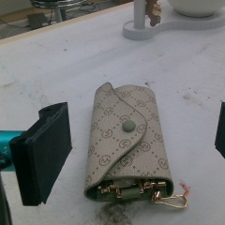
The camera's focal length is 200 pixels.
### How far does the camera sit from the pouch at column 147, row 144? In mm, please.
152 millimetres

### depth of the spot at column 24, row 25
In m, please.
2.046 metres

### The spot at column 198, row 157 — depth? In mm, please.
170 millimetres

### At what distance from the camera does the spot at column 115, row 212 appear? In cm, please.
14.3 centimetres

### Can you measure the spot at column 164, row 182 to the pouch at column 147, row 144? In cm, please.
2.9 centimetres

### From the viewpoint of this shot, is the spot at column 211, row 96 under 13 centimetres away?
No

